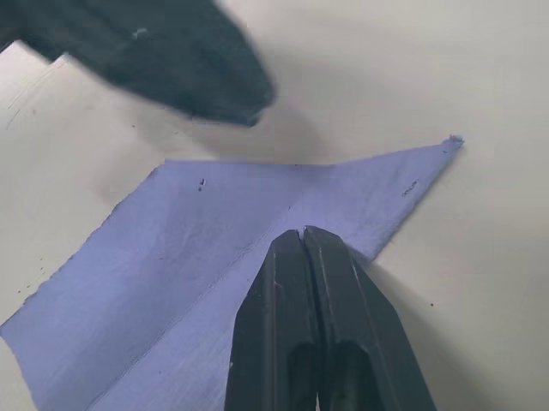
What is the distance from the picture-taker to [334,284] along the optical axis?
67mm

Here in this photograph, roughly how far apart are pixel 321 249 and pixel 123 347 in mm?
77

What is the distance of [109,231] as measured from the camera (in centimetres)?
13.6

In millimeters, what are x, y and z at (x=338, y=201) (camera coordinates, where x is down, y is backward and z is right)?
(0, -102, 19)

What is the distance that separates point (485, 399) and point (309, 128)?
92 millimetres

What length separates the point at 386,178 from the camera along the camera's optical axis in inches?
3.87

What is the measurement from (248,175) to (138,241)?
0.160 feet

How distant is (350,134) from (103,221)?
0.106m

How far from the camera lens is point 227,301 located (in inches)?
4.03

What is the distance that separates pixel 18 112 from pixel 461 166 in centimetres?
27.1

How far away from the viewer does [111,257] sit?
0.421 ft

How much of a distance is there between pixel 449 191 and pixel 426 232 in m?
0.013

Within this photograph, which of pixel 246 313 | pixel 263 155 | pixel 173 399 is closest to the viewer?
pixel 246 313

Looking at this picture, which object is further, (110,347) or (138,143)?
(138,143)

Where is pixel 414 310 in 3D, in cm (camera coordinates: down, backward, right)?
(2.7, -8.4, 3.5)

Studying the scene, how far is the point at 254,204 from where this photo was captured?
4.53 inches

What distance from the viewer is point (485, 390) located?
0.072 metres

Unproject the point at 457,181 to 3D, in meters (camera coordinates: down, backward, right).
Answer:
(-0.006, -0.093, 0.051)

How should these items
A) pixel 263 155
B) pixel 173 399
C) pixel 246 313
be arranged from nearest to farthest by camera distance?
pixel 246 313, pixel 173 399, pixel 263 155

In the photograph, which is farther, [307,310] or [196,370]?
[196,370]

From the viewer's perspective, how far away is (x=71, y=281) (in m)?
0.130

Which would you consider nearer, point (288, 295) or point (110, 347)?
point (288, 295)

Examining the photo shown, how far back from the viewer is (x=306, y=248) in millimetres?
80
